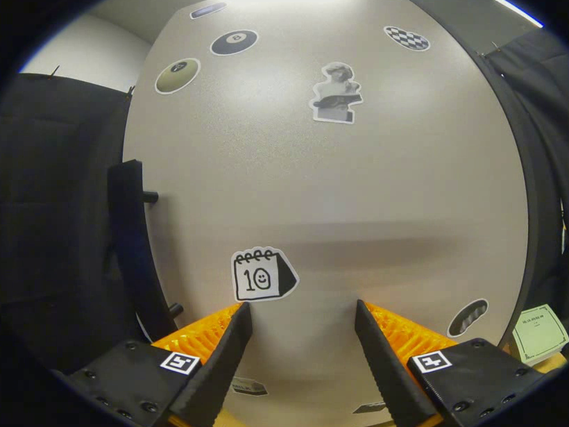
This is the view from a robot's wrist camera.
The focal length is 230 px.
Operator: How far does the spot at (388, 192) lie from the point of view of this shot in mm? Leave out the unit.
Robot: 144
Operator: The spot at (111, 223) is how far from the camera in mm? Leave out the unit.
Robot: 127
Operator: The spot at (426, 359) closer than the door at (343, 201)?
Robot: Yes.
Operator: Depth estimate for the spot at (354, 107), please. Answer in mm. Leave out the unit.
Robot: 144
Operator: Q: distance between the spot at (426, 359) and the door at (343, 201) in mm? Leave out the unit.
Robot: 122
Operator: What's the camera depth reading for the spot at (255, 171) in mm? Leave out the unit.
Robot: 155
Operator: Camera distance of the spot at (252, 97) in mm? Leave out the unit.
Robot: 153
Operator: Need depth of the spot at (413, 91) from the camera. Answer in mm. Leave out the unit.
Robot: 139
